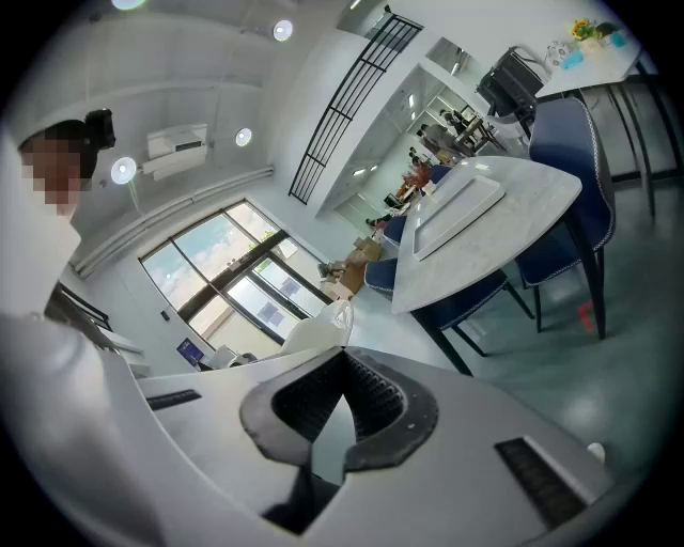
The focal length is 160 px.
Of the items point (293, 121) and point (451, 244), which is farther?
point (293, 121)

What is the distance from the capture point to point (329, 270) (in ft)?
12.481

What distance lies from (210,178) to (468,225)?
5367 mm

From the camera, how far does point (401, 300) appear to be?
1.648ft

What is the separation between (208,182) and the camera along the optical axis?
325.3 centimetres

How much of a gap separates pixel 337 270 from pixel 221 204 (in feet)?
11.966

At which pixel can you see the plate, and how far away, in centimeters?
[312,329], 18.5 centimeters

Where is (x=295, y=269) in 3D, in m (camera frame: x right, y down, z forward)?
(-1.238, 0.070, 4.182)

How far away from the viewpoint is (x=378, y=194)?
616.9 cm

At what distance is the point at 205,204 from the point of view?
3283mm

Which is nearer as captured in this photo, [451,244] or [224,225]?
[451,244]

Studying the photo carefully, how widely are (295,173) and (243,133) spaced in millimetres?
1898

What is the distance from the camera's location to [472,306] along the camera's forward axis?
1.760 feet

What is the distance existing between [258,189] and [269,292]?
10.727ft

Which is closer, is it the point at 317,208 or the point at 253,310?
the point at 253,310

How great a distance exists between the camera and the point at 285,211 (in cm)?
462.8

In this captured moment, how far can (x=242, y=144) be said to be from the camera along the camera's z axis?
127.49 inches

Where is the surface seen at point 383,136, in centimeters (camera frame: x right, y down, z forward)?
(118.9, -382.4, 390.1)
